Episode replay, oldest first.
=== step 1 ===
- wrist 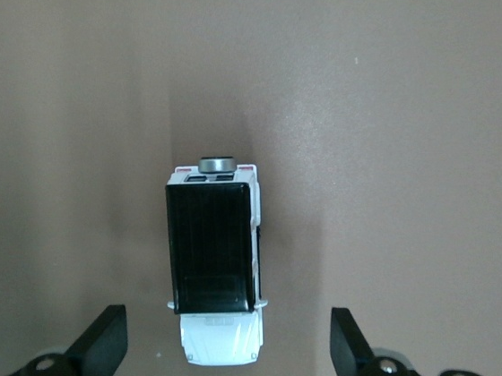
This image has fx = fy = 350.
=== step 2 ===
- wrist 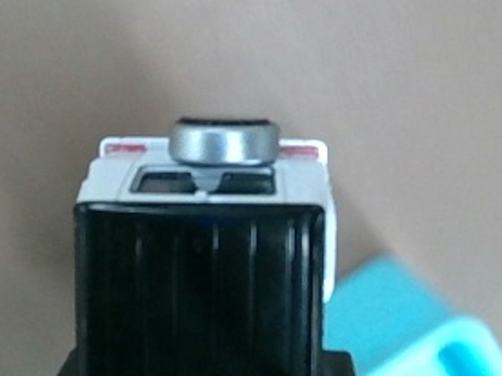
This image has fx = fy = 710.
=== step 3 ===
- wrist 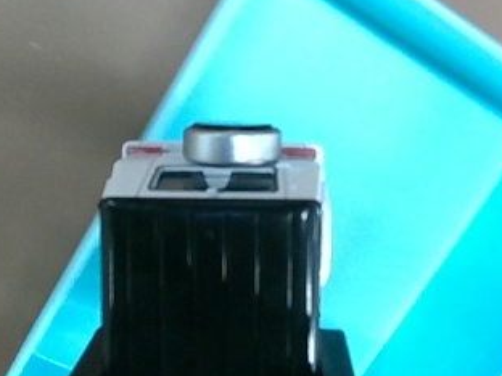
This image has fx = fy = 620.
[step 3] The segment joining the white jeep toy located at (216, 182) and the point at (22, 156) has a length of 10.9 inches.
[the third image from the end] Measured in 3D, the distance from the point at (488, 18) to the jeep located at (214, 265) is 8.8 inches.
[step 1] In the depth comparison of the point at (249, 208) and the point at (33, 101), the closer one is the point at (249, 208).
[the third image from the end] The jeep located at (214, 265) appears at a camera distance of 7.3 inches.
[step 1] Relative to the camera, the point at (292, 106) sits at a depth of 8.7 inches.
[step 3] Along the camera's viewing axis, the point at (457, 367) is 14.9 inches out.
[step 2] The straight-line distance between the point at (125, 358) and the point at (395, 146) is 10.6 inches.
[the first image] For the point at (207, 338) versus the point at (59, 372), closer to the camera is the point at (59, 372).
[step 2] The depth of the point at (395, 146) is 14.6 inches.
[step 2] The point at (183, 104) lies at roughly 13.8 inches from the camera.
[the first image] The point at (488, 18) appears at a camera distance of 8.4 inches.
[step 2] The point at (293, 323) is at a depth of 4.9 inches.
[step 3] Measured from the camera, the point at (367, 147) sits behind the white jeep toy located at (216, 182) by 10.7 inches.
